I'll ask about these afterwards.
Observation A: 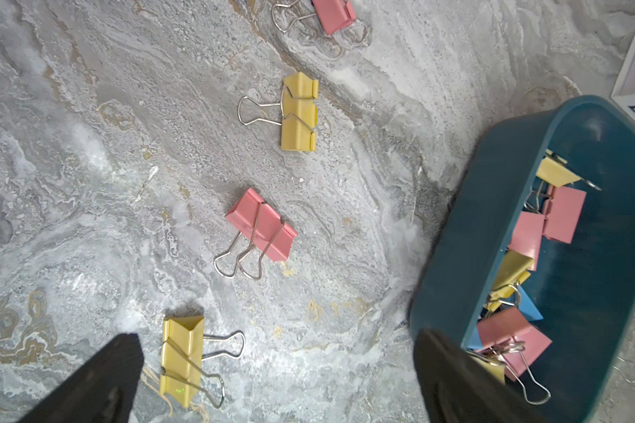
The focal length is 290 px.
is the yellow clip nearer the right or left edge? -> left
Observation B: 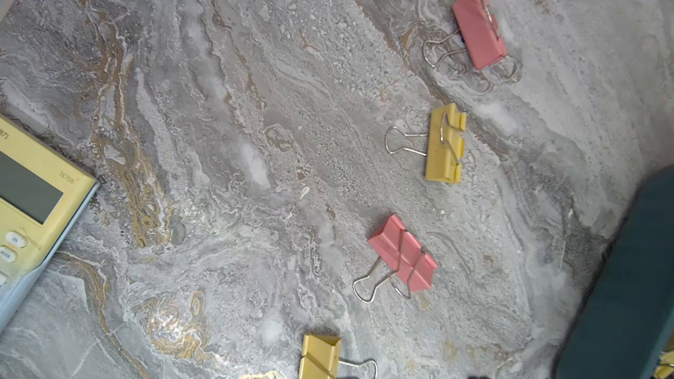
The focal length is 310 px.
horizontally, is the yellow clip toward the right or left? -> right
